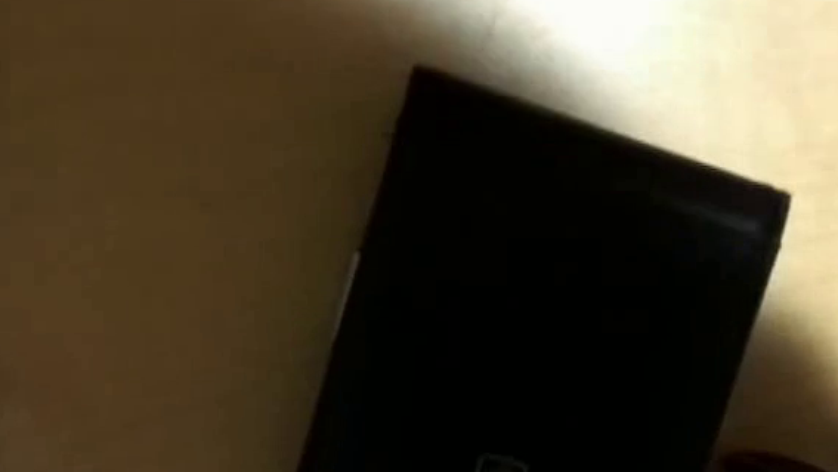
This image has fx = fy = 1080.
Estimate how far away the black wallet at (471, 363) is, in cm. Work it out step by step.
True size ≈ 8.3 cm
Edge pixels: (340, 323), (714, 438)
Size in the image = sqrt((714 - 340)^2 + (438 - 323)^2) = 391 px
Distance from the camera = focal length * true size / size in the image = 1080 * 8.3 / 391 = 22.9 cm
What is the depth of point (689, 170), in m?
0.220
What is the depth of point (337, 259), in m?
0.238
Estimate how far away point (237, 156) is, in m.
0.231
